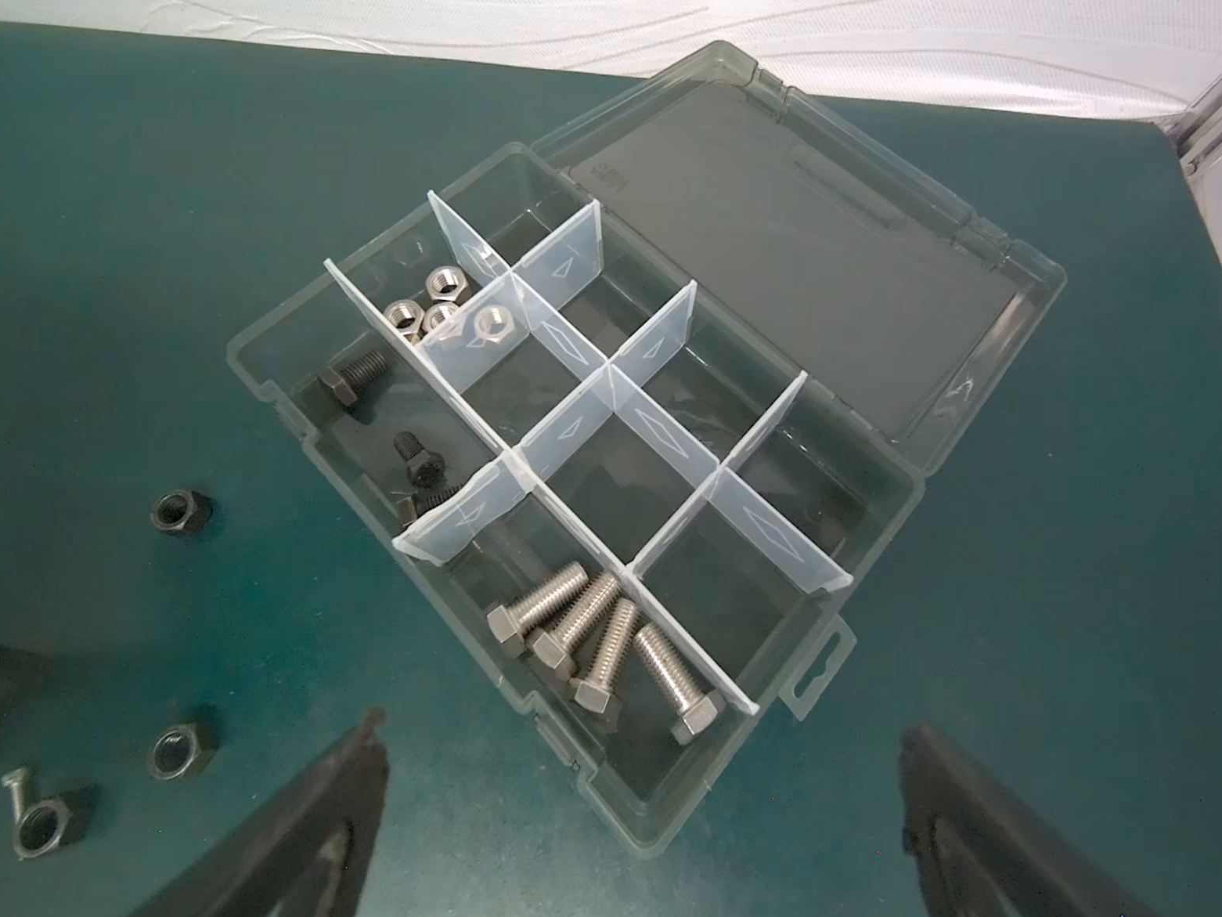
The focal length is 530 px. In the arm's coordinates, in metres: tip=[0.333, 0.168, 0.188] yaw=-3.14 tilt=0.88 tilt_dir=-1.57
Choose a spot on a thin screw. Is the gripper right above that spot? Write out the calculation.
Thin screw: pixel (15, 781)
Spot straight below the gripper: (631, 723)
Gap right in the image ≈ -0.282 m
Gap up in the image ≈ -0.021 m
Image right, in the arm's axes = (cos(yaw), sin(yaw)) = (cos(-3.14), sin(-3.14)) = (-1.000, -0.002)
Image up, in the arm's axes = (-sin(yaw), cos(yaw)) = (0.002, -1.000)
Move = gap right × image right + gap up × image up = -0.282 × (-1.000, -0.002) + (-0.021) × (0.002, -1.000) = (0.282, 0.022) m
Goal = tip + move = (0.333, 0.168) + (0.282, 0.022) = (0.615, 0.190) m
Distance to move = √(0.282² + 0.022²) = 0.283 m
Lined up (within 0.02 m)? 0.283 ≥ 0.02, so no
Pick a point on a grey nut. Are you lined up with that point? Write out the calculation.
Grey nut: pixel (182, 510)
Spot straight below the gripper: (631, 723)
Gap right in the image ≈ -0.243 m
Gap up in the image ≈ 0.098 m
Image right, in the arm's axes = (cos(yaw), sin(yaw)) = (cos(-3.14), sin(-3.14)) = (-1.000, -0.002)
Image up, in the arm's axes = (-sin(yaw), cos(yaw)) = (0.002, -1.000)
Move = gap right × image right + gap up × image up = -0.243 × (-1.000, -0.002) + 0.098 × (0.002, -1.000) = (0.243, -0.098) m
Goal = tip + move = (0.333, 0.168) + (0.243, -0.098) = (0.576, 0.070) m
Distance to move = √(0.243² + (-0.098)²) = 0.262 m
Lined up (within 0.02 m)? 0.262 ≥ 0.02, so no
